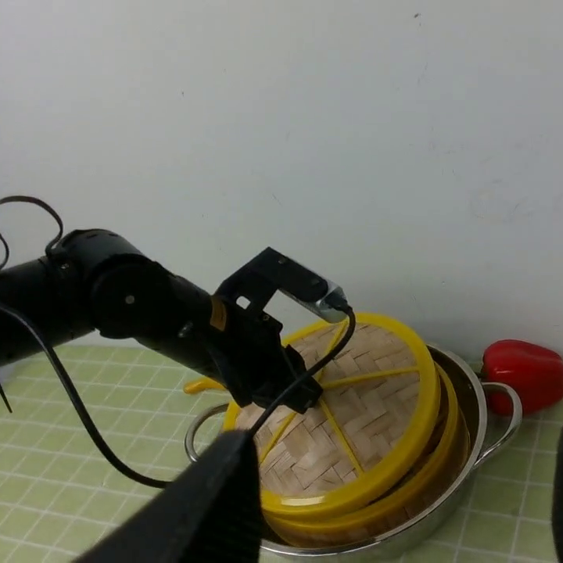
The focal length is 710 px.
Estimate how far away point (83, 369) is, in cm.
105.4
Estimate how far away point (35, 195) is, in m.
0.893
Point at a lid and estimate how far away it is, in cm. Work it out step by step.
Pixel: (338, 452)
Endpoints: (278, 514), (424, 344)
Span in pixels = √((424 - 278)² + (514 - 344)²) = 224 px
True span ≈ 21.0 cm
Depth = focal length · true span / span in pixels = 710 · 21.0 / 224 = 66.6 cm
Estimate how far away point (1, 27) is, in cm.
73.2
